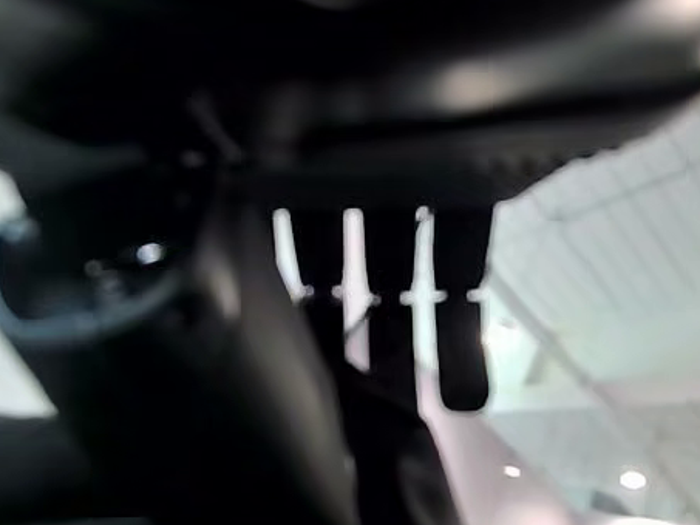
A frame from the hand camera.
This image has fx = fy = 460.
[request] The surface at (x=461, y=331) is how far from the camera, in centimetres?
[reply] 12.4 cm
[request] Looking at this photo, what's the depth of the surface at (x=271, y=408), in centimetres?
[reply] 6.5 cm
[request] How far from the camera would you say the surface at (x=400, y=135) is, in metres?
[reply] 0.057 m
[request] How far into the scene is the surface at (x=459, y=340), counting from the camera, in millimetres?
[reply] 124 mm
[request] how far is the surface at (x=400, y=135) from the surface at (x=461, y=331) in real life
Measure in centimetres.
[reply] 7.9 cm
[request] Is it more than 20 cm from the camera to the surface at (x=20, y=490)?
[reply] no
